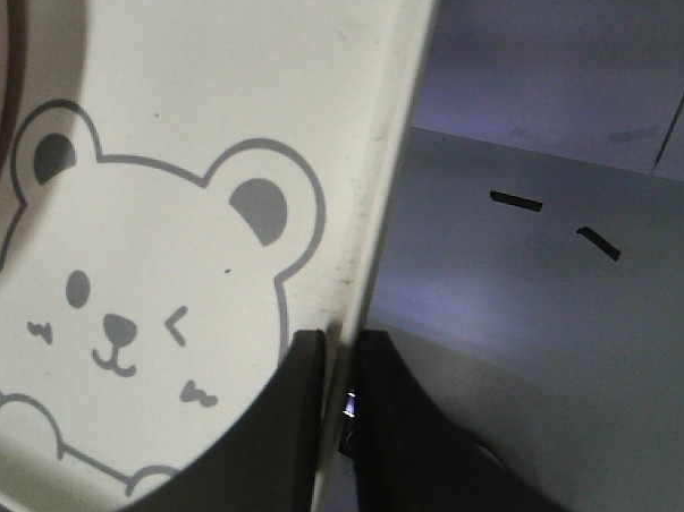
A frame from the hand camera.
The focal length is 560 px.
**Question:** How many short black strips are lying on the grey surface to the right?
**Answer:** There are two short black strips.

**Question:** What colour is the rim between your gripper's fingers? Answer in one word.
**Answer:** White

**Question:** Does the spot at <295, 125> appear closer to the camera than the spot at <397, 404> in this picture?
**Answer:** no

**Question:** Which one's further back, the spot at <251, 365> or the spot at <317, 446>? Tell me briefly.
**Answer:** The spot at <251, 365> is farther.

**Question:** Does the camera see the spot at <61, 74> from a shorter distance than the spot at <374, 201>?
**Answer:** no

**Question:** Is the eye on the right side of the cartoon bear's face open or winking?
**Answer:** It is winking.

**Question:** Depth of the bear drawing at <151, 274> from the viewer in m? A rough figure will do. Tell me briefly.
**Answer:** Approximately 0.17 metres.

